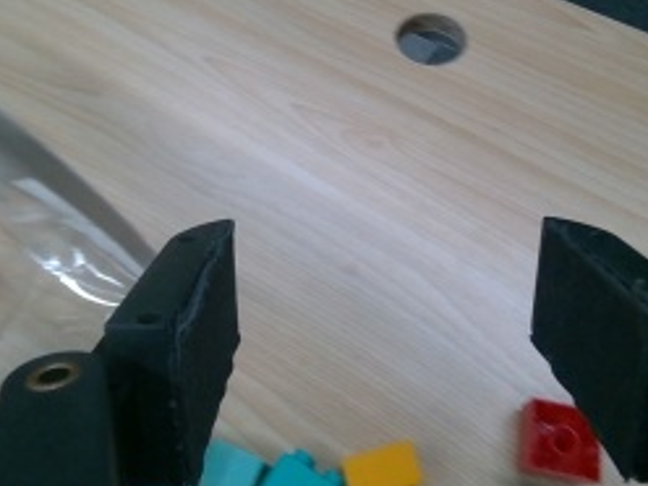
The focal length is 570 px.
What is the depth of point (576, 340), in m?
0.085
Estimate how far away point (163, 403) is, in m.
0.068
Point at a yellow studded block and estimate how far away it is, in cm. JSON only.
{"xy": [382, 476], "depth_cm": 23.7}
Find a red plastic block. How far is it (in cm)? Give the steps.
Location: (560, 448)
Opposite edges: (558, 475), (563, 405)
Apparent size = √((563 − 558)² + (475 − 405)²) = 70 px
Actual size ≈ 3.0 cm
Distance = focal length × actual size / apparent size = 570 × 3.0 / 70 = 24.4 cm
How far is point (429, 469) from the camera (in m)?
0.267
